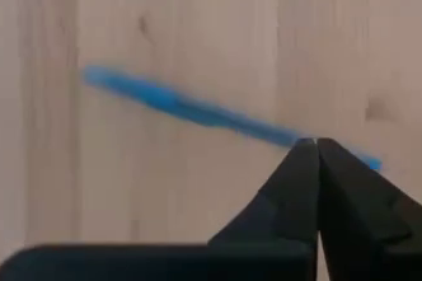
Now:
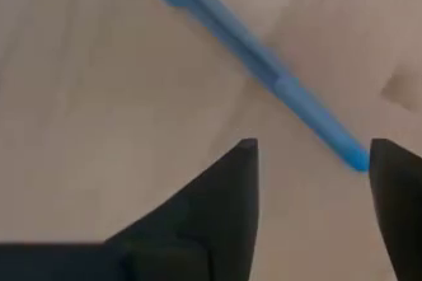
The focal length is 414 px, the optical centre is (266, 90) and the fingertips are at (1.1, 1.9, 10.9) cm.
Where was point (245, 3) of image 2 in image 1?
[250, 104]
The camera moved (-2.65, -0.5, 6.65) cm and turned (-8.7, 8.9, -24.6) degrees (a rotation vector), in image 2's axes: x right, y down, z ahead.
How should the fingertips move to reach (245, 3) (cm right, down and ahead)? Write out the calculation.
In image 1: (250, 104)
Lens distortion: small
Without the rotation = (250, 104) rotated by (8.7, -8.9, 24.6) degrees = (195, 20)
Shift in x = 195 - 245 = -50 px
Pixels from centre = 195 - 266 = -71 px
Depth = (focal length * move right - pixels from centre * move ahead) / shift = (414 * (-2.65) - (-71) * 6.65) / (-50) = (-1097.1 - (-472.15)) / (-50) = -624.95 / (-50) = 12.5 cm
Right of the camera = (x - centre x) * depth / focal length = (245 - 266) * 12.5 / 414 = -0.6 cm
Down from the camera = (y - centre y) * depth / focal length = (3 - 90) * 12.5 / 414 = -2.6 cm
From the fingertips = (right, down, depth) - fingertips = (-0.6, -2.6, 12.5) - (1.1, 1.9, 10.9) = (-1.7, -4.5, 1.6) cm
Between the fingers? no
